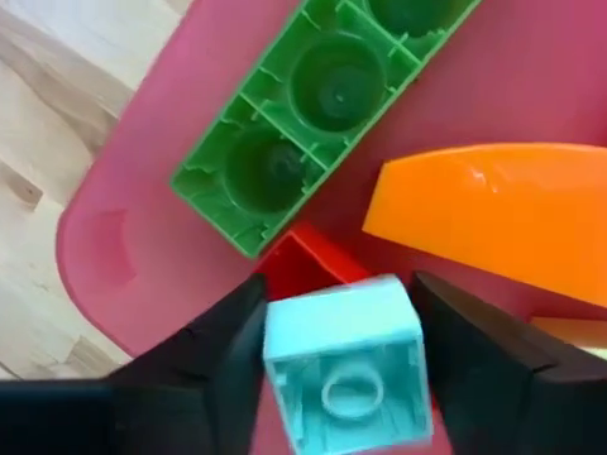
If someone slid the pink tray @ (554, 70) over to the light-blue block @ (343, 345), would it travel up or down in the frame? down
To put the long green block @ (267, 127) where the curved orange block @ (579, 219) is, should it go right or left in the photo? right
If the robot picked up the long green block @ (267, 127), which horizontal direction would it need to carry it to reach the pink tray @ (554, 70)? right
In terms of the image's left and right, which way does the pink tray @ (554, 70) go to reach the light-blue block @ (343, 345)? left
